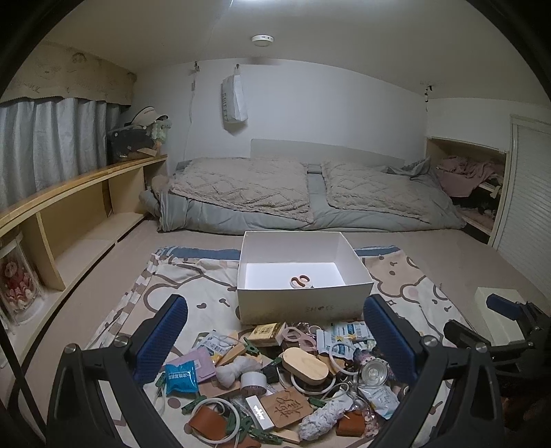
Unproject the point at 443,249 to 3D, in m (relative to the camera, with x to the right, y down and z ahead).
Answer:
(0.861, 0.068, 0.821)

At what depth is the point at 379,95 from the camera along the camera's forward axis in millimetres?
1123

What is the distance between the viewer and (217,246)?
822 mm

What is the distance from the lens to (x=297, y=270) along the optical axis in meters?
0.665

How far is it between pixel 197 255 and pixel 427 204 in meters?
1.308

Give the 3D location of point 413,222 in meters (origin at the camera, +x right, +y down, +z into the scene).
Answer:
(0.804, -0.081, 1.022)

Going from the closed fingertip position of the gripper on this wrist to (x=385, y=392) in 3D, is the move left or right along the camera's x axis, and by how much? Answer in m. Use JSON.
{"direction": "right", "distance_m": 0.193}

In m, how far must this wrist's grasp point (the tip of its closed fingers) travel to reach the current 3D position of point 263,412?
0.261

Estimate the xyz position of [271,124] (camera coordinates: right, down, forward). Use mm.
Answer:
(-13, -694, 1194)

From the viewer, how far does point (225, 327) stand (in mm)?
451

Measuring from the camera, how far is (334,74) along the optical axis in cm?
105.4

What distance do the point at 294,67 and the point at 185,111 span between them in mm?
752

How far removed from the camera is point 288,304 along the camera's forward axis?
0.438 metres

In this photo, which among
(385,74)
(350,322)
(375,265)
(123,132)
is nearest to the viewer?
(350,322)

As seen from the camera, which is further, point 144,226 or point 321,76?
point 321,76

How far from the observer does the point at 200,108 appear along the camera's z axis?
1097 mm

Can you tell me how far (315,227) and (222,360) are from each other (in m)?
0.779

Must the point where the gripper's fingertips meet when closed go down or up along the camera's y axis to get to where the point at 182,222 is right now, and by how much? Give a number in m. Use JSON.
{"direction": "up", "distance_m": 0.098}

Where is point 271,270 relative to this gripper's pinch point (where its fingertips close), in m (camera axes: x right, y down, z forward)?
(-0.005, 0.074, 0.530)

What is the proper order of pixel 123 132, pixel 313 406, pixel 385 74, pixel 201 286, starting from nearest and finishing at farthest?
pixel 313 406 < pixel 201 286 < pixel 123 132 < pixel 385 74

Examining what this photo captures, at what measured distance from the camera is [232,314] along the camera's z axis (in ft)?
1.613

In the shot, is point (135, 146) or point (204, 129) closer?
point (135, 146)

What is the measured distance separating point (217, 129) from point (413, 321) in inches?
53.69

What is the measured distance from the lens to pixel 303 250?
0.683 metres

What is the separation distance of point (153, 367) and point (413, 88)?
193.6 centimetres

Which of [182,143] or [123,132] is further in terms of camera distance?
[182,143]

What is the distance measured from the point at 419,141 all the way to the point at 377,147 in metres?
0.449
